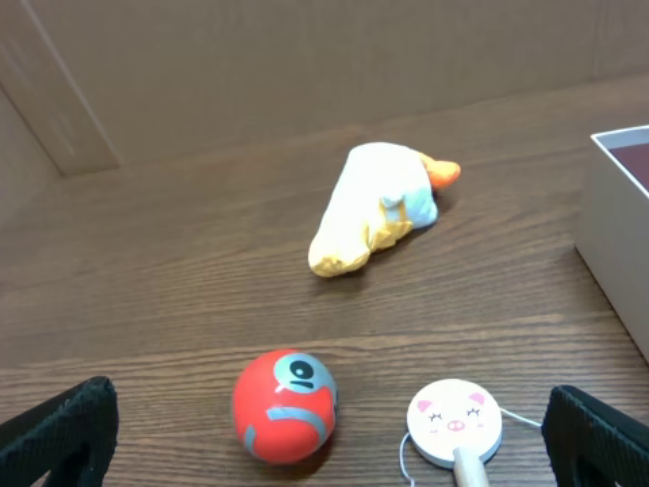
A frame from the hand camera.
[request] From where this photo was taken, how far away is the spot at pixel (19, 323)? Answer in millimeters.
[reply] Roughly 419 millimeters.
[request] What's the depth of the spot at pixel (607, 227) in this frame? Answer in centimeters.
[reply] About 27 centimeters.
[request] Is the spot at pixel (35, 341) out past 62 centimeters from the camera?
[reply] No
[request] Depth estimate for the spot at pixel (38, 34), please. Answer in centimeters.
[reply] Estimated at 57 centimeters.
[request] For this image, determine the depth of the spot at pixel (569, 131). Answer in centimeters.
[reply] Somewhere near 46 centimeters.
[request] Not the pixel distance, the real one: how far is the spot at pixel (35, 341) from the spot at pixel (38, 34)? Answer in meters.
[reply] Somewhere around 0.41 meters.
